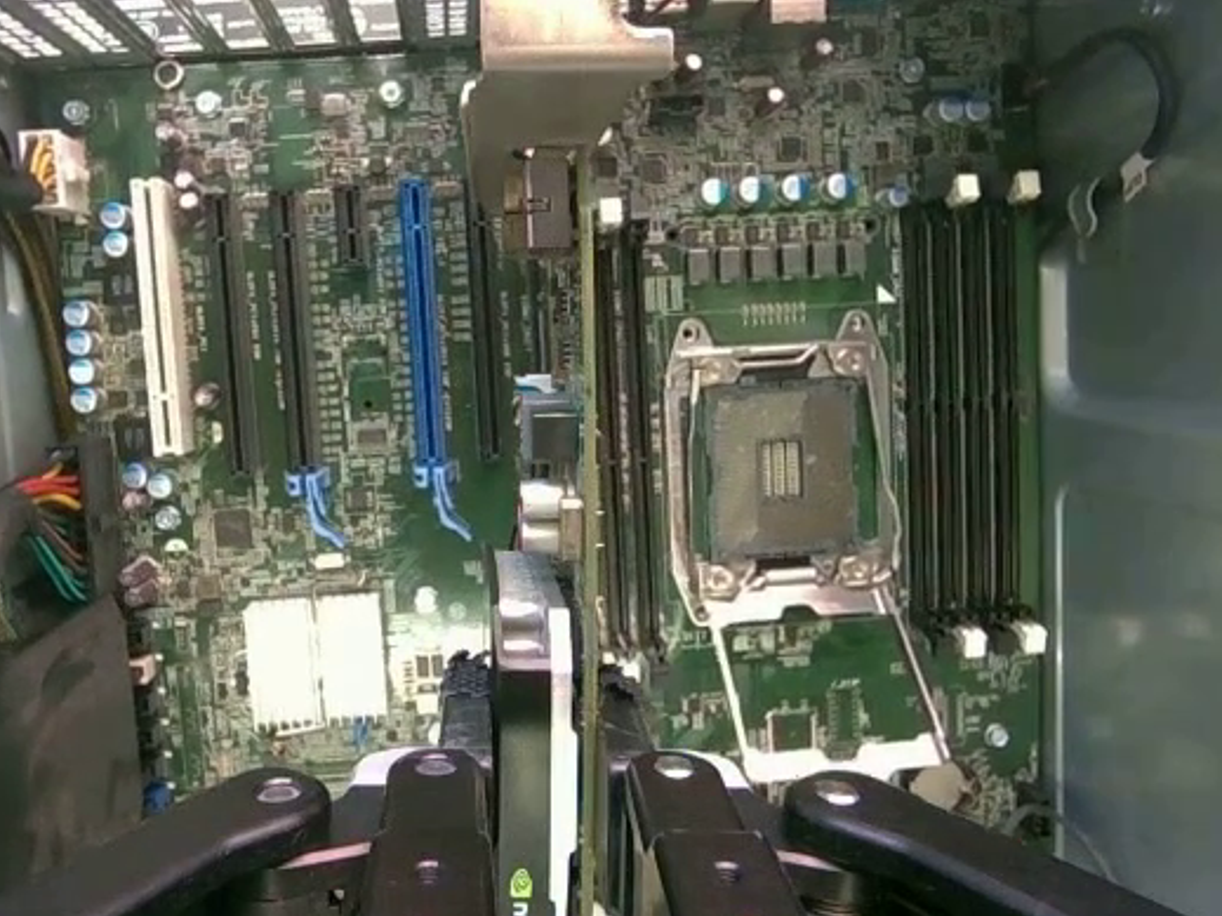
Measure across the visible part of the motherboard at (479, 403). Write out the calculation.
True size ≈ 31.6 cm
Edges: (84, 417), (1035, 385)
Size in pixels = √((1035 - 84)² + (417 - 385)²) = 952 px
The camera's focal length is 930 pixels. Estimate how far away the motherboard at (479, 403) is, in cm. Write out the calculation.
Depth = focal length × true size / size in pixels = 930 × 31.6 / 952 = 30.9 cm
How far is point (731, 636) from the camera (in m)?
0.314
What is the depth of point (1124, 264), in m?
0.274
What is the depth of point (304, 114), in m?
0.296
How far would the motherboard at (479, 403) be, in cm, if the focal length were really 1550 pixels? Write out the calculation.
Depth = focal length × true size / size in pixels = 1550 × 31.6 / 952 = 51.4 cm
